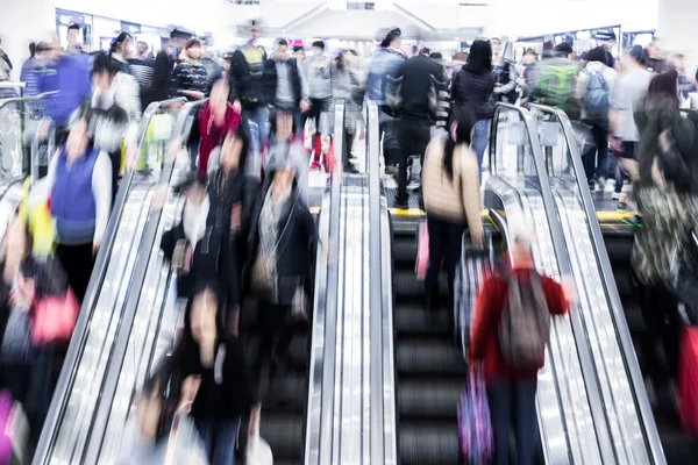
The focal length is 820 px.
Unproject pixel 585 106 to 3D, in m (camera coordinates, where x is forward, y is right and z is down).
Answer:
(8.59, 2.49, -1.33)

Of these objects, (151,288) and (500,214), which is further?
(500,214)

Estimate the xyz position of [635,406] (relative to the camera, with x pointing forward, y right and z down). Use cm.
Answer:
(498, 174, 106)

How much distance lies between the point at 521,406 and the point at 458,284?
1.71m

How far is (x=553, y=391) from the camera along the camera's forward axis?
17.7ft

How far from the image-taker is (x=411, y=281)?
6.79 meters

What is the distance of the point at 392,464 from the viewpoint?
4.75m

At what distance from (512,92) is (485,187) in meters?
3.64

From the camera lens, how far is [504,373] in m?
4.36

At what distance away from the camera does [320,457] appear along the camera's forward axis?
4902 millimetres

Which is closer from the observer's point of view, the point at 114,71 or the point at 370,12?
the point at 114,71

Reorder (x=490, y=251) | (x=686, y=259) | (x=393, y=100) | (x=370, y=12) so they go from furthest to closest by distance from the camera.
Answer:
1. (x=370, y=12)
2. (x=393, y=100)
3. (x=490, y=251)
4. (x=686, y=259)

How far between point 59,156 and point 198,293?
232cm

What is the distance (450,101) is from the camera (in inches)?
327

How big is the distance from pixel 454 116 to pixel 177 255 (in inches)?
86.4

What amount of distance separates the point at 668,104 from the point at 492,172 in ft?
10.9

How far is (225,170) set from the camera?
5574 mm

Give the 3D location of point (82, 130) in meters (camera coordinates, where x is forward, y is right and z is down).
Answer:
(5.80, -1.89, -0.72)

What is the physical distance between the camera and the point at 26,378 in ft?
16.8

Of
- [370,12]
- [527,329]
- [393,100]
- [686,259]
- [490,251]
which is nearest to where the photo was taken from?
[527,329]

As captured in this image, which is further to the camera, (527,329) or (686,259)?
(686,259)

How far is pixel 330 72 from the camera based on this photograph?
10.5 metres

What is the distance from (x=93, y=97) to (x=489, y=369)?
13.0 ft
